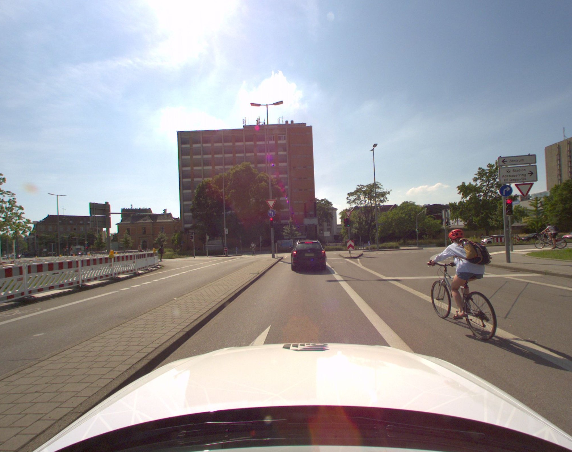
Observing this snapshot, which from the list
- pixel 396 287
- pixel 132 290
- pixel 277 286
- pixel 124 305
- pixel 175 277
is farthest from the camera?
pixel 175 277

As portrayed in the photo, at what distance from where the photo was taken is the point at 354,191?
73.9m

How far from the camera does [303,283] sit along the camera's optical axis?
9.20m

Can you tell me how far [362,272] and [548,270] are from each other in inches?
273

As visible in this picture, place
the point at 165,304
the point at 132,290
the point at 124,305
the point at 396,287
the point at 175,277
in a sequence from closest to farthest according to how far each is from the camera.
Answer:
the point at 165,304
the point at 124,305
the point at 396,287
the point at 132,290
the point at 175,277

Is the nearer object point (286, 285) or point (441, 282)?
point (441, 282)

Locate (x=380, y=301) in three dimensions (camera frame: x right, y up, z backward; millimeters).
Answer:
(2283, -1782, -6425)

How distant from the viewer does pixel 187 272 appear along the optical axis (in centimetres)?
1467

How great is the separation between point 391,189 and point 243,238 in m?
42.2

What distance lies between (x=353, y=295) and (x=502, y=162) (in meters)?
11.7

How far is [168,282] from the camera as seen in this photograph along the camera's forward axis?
11.1m

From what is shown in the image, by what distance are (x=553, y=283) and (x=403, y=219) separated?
1663 inches

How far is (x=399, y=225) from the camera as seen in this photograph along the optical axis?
49611 millimetres

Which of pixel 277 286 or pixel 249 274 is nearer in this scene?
pixel 277 286

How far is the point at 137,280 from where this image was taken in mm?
12822

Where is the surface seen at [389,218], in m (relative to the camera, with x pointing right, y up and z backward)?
(20.32, 1.40, -52.77)

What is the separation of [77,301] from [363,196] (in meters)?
75.0

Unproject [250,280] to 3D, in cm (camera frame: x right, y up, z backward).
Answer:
(-123, -188, -965)

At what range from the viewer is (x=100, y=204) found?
2804cm

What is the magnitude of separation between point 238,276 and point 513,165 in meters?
14.0

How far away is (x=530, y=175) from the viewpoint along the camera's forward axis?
1275 centimetres

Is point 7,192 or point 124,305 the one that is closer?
point 124,305

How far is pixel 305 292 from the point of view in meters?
7.65
